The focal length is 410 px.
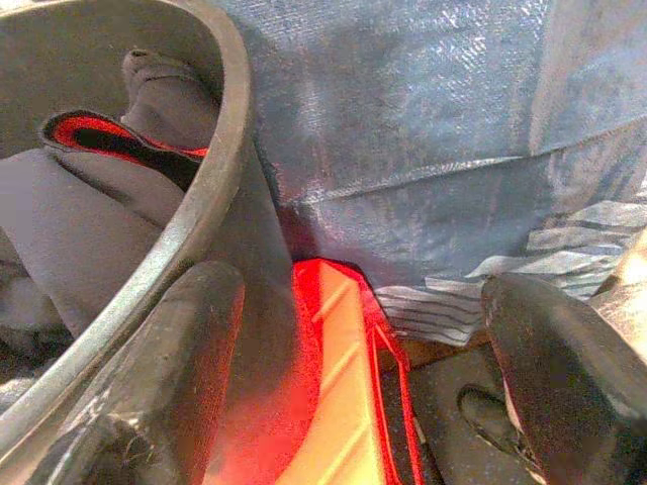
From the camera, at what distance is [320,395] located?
34.1cm

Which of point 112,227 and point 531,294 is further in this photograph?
point 112,227

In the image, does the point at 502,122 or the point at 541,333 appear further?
the point at 502,122

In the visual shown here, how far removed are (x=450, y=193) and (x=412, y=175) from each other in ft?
0.175

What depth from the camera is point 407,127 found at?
0.285 m

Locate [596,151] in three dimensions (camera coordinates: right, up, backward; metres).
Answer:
(0.240, 0.082, -0.359)

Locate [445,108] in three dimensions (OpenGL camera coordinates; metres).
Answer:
(0.082, 0.092, -0.280)

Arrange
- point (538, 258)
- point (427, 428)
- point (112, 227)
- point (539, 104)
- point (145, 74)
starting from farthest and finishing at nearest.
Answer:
1. point (427, 428)
2. point (538, 258)
3. point (539, 104)
4. point (145, 74)
5. point (112, 227)

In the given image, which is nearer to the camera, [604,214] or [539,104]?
[539,104]

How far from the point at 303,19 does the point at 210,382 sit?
20.4 cm

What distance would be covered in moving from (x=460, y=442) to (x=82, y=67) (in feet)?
2.372

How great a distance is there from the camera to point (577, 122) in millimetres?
323

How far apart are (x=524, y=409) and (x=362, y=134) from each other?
8.96 inches

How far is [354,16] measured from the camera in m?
0.219

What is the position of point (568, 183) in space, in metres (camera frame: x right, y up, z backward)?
(0.232, 0.057, -0.388)

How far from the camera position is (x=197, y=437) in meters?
0.067

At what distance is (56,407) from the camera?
0.088m

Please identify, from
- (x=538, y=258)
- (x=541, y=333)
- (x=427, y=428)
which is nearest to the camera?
(x=541, y=333)

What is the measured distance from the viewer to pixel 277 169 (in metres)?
0.296

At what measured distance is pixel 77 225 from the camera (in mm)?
129

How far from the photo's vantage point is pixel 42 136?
15.5 centimetres

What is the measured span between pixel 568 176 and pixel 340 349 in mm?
266

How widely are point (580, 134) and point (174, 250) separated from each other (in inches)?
14.00
